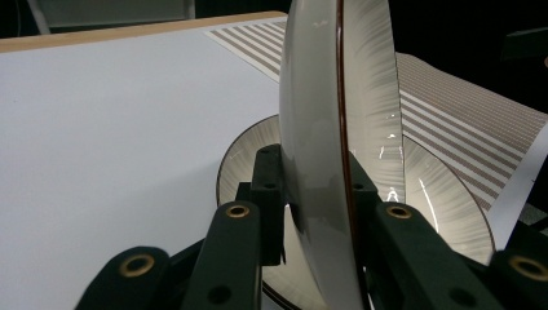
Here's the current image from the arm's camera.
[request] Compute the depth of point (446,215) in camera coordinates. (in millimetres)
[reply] It's 207 millimetres away.
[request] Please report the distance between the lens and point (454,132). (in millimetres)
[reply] That's 342 millimetres.
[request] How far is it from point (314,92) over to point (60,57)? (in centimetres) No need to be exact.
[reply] Roughly 39 centimetres.
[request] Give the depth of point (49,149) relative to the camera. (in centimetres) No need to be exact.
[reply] 23 centimetres or so.
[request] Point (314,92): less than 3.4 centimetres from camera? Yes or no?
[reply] no
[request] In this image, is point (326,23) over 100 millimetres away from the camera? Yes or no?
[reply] no
